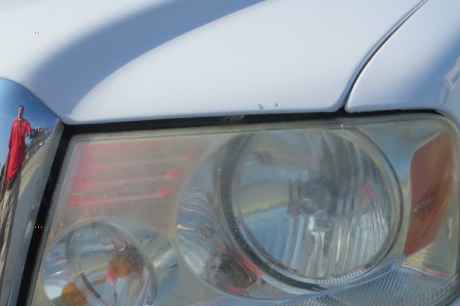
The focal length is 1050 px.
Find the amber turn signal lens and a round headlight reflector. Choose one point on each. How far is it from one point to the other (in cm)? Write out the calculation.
Amber turn signal lens: at (429, 191), depth ≈ 109.3 cm
Round headlight reflector: at (315, 204), depth ≈ 109.6 cm
Gap in the image plane ≈ 12.0 cm
Depth gap = 109.6 - 109.3 = 0.3 cm
Distance = √(gap in the image plane² + depth gap²) = √(12.0² + 0.3²) = 12.0 cm
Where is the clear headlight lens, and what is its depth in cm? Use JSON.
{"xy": [247, 238], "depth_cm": 110.5}
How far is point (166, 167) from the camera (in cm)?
109.1
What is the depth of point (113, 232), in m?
1.11
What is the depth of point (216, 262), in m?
1.11
